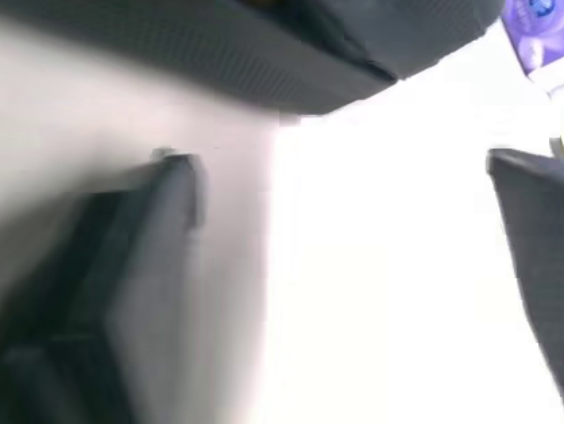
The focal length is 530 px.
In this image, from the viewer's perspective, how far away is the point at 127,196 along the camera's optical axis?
0.073m

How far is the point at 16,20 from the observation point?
8.3cm

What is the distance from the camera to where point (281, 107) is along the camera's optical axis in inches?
5.19

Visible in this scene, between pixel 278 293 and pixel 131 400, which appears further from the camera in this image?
pixel 278 293

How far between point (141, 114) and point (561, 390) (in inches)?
3.31

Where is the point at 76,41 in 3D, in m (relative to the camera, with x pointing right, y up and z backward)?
(-0.034, 0.028, -0.087)

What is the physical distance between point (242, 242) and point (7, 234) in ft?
0.159

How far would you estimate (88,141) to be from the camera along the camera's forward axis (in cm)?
9.0

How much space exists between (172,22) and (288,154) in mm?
59

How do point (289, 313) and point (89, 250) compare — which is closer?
point (89, 250)

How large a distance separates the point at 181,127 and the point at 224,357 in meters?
0.046

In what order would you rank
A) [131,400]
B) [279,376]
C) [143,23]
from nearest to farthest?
1. [131,400]
2. [143,23]
3. [279,376]

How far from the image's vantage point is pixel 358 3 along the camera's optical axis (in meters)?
0.091

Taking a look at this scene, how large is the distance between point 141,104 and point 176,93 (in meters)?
0.011

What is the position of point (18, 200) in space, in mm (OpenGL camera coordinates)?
(-38, 2, -78)

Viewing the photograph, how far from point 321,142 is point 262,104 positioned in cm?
2.8

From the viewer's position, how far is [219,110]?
0.121 metres

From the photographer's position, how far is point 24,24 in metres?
0.083

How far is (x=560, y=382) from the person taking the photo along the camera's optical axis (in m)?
0.075

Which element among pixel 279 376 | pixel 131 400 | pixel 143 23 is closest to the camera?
pixel 131 400

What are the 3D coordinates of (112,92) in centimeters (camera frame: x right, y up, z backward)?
(-3.1, 2.2, -9.5)

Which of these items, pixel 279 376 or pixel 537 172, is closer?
pixel 537 172

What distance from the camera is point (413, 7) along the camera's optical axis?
0.097 metres
